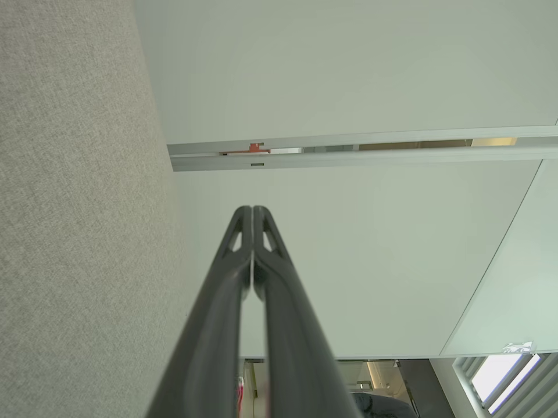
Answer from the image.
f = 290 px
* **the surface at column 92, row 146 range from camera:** 20.2 cm.
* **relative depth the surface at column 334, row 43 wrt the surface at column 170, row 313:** 25.1 cm.
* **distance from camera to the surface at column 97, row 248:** 20.5 cm.
